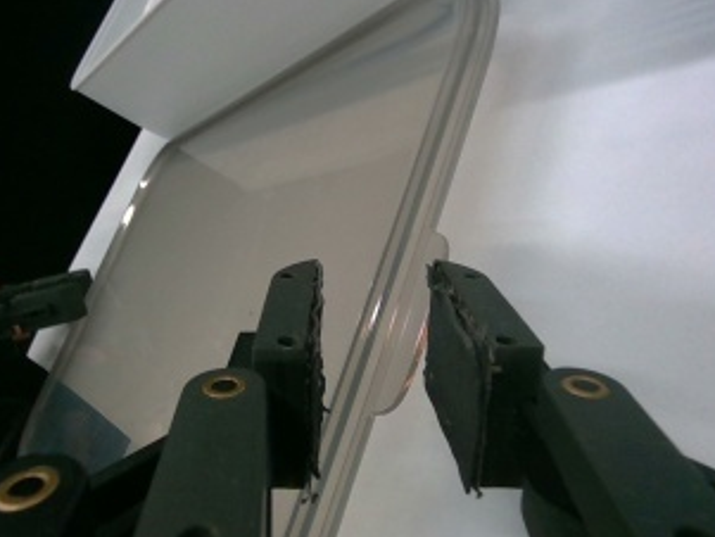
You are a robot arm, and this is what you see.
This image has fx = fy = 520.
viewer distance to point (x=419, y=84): 20 centimeters
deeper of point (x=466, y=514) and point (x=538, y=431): point (x=466, y=514)
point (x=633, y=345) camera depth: 10 centimeters
